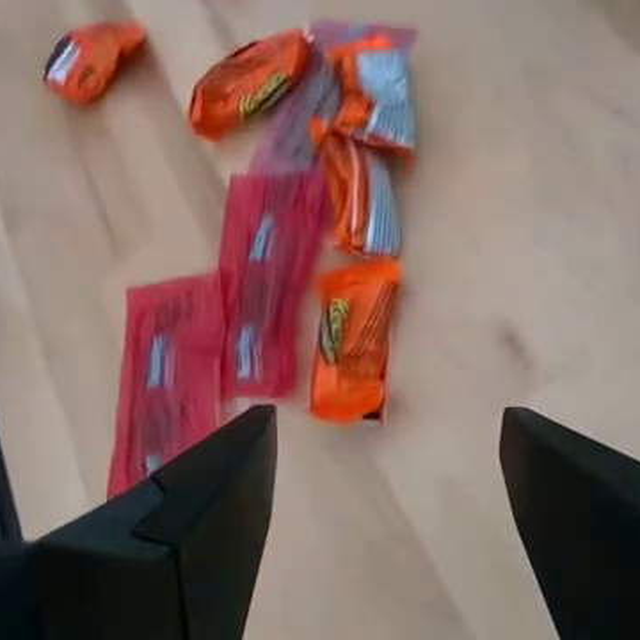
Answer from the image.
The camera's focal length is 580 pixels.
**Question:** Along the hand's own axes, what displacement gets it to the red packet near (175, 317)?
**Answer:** 9.1 centimetres to the left / 4.2 centimetres down / 17.5 centimetres forward

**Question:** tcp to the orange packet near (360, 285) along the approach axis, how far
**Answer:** 14.0 centimetres

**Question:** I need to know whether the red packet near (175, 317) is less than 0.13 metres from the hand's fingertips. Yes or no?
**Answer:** No

